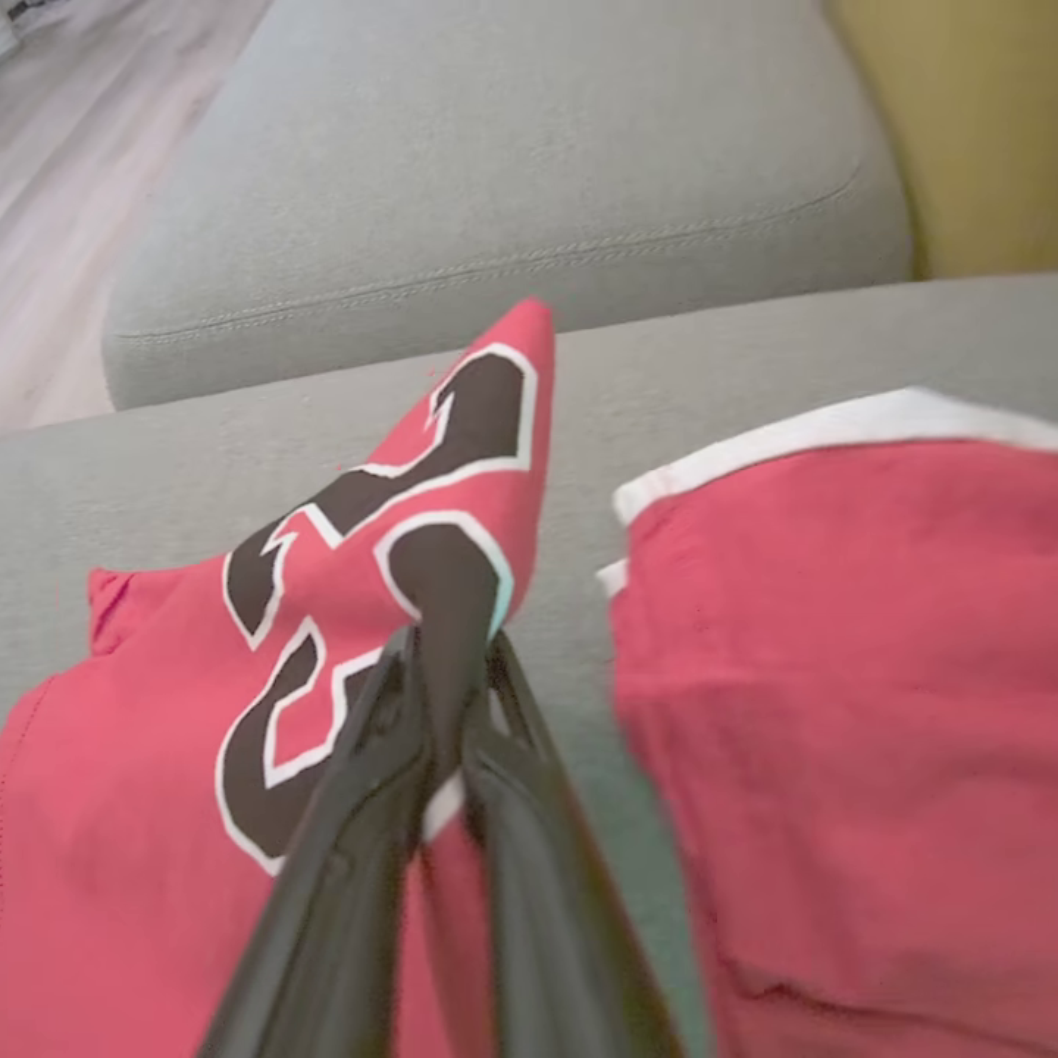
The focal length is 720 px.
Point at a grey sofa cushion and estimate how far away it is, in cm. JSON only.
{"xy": [457, 156], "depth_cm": 45.8}
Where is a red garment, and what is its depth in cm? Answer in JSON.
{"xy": [59, 974], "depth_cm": 18.2}
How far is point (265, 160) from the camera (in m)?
0.528
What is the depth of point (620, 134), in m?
0.426
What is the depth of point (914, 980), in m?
0.135
